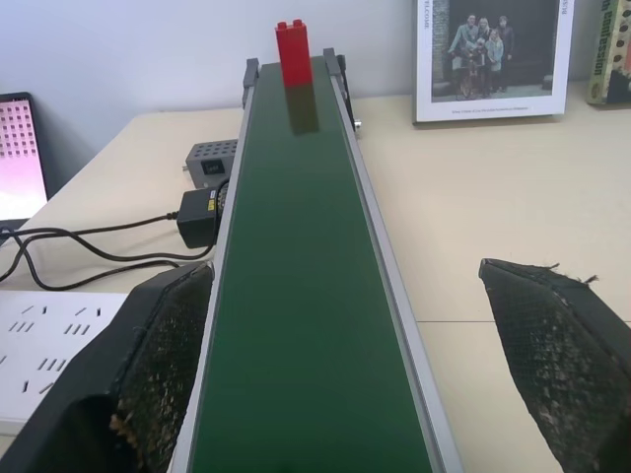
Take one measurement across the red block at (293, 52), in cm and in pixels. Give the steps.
Actual span ≈ 3.1 cm
Edge pixels: (279, 54), (308, 51)
Span in pixels = √((308 - 279)² + (54 - 51)²) = 29 px
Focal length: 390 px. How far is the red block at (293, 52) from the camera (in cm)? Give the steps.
Distance = focal length × actual span / span in pixels = 390 × 3.1 / 29 = 41.7 cm
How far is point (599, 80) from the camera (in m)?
0.470
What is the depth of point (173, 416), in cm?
7.2
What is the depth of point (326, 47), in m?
0.533
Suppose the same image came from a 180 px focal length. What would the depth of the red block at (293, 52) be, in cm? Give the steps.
Distance = focal length × actual span / span in pixels = 180 × 3.1 / 29 = 19.2 cm
